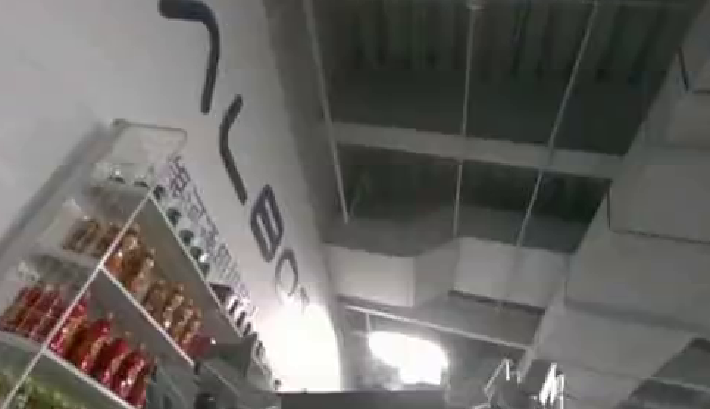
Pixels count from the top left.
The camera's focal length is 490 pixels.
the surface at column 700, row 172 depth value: 2.24 metres
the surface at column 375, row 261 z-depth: 4.55 metres
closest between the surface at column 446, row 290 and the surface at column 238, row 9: the surface at column 238, row 9
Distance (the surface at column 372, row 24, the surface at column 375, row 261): 2.04 metres
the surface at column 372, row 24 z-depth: 3.79 metres
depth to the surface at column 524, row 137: 3.30 metres
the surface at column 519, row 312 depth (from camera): 4.75 metres
